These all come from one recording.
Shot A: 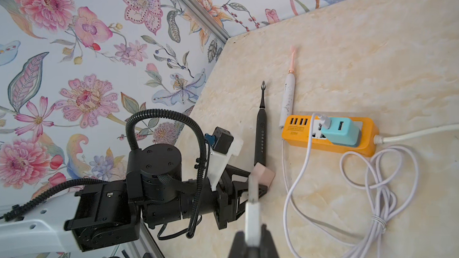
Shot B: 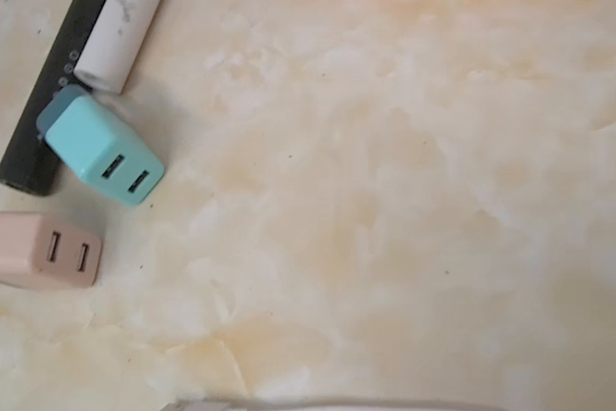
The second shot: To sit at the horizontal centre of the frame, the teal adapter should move right.
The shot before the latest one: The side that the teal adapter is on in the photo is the right.
